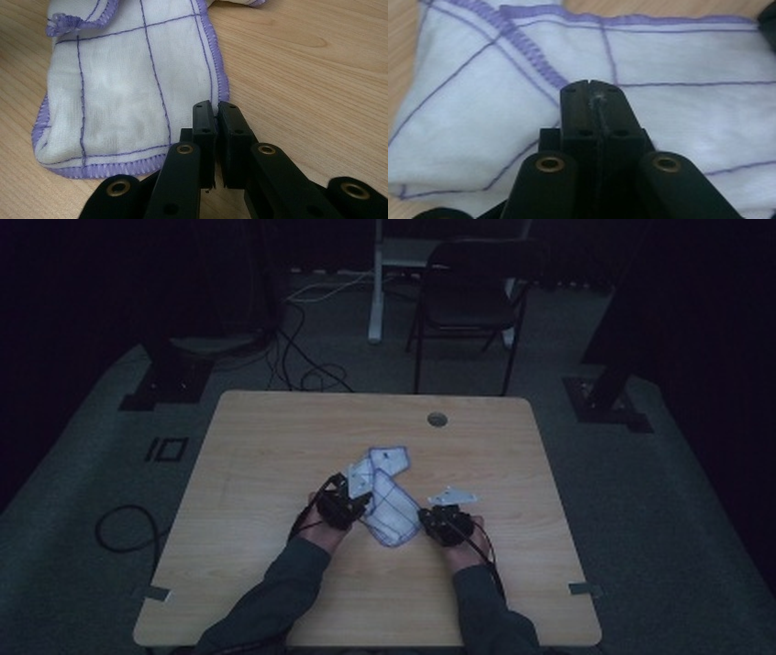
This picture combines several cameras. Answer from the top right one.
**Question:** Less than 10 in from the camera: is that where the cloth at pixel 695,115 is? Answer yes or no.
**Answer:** Yes.

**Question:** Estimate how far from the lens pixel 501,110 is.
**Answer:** 14.0 cm, roughly.

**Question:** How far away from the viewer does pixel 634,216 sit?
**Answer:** Somewhere near 8.2 cm.

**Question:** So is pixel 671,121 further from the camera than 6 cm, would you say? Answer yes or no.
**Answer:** Yes.

